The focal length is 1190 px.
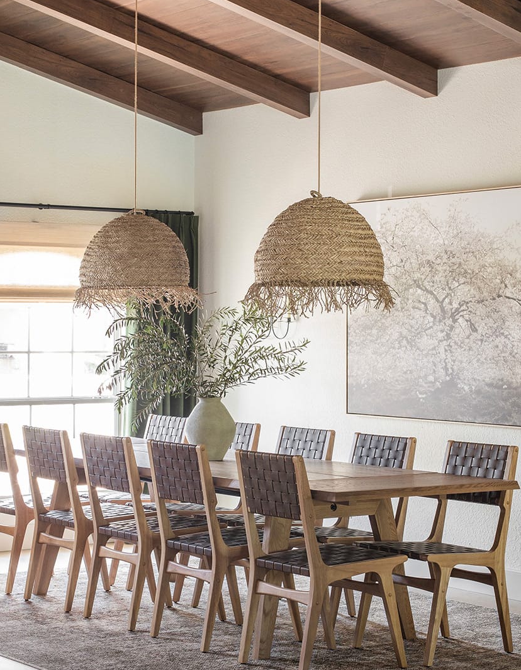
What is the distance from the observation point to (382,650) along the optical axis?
5294 millimetres

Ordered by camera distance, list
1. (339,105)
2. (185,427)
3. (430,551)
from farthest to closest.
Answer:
(339,105), (185,427), (430,551)

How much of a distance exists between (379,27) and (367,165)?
110 cm

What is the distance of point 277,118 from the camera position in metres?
8.01

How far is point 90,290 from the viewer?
633 cm

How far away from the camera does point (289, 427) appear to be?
22.1 ft

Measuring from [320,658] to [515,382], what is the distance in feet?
6.82

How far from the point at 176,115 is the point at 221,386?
6.53ft

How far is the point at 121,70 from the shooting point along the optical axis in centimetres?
805

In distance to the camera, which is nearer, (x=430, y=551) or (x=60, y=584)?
(x=430, y=551)

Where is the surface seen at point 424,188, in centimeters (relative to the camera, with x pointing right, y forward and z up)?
(97, 703, 86)

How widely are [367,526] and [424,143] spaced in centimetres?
236

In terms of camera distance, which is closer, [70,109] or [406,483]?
[406,483]

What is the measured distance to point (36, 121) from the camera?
317 inches

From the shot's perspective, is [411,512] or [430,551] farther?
[411,512]

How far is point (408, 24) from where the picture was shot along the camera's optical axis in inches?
250

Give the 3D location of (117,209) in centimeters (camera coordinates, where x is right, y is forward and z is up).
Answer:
(-102, 837, 89)

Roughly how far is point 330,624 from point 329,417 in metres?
2.43

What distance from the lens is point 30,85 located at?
26.3 feet

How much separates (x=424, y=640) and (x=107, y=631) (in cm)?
146

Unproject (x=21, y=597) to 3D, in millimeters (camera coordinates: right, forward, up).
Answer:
(-1278, 6311, -1403)

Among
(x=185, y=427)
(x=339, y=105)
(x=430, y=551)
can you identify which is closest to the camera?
(x=430, y=551)

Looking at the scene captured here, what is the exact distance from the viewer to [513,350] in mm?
6475
